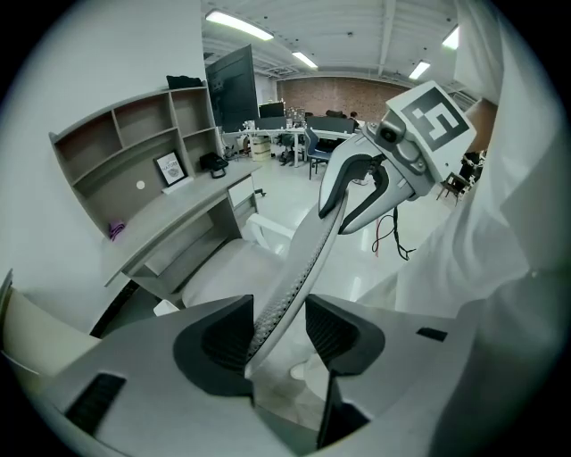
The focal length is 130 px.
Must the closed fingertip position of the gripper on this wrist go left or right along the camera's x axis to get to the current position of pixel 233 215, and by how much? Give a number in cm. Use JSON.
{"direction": "left", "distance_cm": 33.1}

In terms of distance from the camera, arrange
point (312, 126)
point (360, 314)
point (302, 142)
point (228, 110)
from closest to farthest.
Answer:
point (360, 314) → point (228, 110) → point (312, 126) → point (302, 142)

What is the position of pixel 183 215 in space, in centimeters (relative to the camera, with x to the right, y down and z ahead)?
(-42.3, -5.3, 49.1)

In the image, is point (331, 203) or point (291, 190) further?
point (291, 190)

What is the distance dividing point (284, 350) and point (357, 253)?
3.342 feet

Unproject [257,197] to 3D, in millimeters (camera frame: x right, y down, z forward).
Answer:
(-393, -455, 1967)

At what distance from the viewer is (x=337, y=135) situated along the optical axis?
189.2cm

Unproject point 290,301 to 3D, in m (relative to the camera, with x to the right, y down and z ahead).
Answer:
(0.005, 0.052, 0.089)

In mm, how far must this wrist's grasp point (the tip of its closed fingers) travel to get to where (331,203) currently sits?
103

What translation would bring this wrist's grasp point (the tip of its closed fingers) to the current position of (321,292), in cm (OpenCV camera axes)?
(28.6, 44.5, 85.2)

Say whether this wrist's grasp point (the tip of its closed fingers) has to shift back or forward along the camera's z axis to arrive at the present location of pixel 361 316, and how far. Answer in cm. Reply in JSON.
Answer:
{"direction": "back", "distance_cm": 4.5}

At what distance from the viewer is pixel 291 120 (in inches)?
89.42

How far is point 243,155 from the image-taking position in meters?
3.72

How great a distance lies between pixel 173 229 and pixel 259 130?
10.041 ft

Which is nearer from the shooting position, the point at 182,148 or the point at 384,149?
the point at 384,149

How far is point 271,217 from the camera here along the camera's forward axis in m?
1.63

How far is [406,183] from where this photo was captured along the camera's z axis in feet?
0.38

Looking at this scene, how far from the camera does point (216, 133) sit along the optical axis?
0.77 meters

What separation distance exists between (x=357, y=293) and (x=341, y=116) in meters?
3.22

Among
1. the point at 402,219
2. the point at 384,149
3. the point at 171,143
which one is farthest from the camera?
the point at 402,219

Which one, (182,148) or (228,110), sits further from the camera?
(228,110)

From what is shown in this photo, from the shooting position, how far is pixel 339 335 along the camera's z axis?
7.0cm

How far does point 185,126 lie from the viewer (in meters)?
0.64

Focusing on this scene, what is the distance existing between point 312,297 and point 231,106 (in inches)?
63.77

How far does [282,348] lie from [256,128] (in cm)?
367.8

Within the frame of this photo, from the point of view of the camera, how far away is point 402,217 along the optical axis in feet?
4.78

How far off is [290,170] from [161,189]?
2373 millimetres
